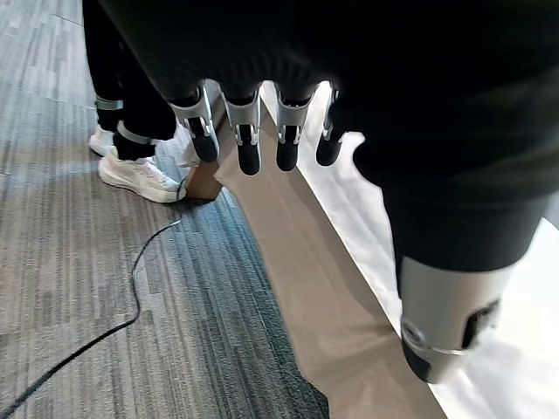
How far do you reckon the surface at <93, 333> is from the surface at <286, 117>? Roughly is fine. 65 centimeters.
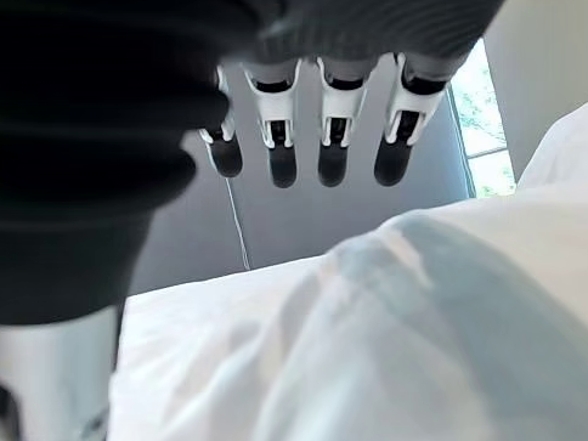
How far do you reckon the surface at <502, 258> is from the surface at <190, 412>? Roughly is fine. 14 centimeters.
